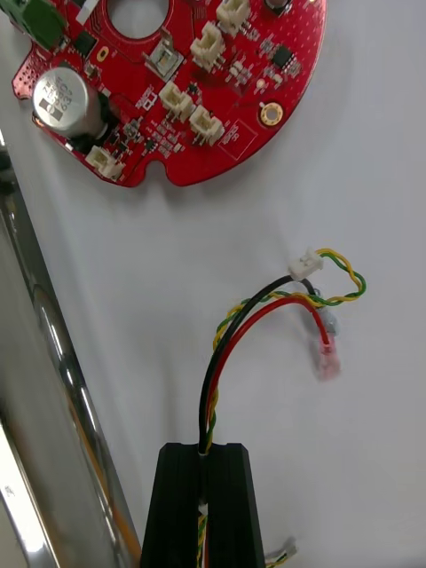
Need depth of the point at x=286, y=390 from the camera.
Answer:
13.5 centimeters
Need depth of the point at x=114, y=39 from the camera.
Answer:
10.1 centimeters
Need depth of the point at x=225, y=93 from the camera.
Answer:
9.9 centimeters
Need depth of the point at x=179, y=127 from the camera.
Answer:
10.2 centimeters
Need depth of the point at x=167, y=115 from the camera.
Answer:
10.1 centimeters
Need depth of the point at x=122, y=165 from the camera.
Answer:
10.5 centimeters
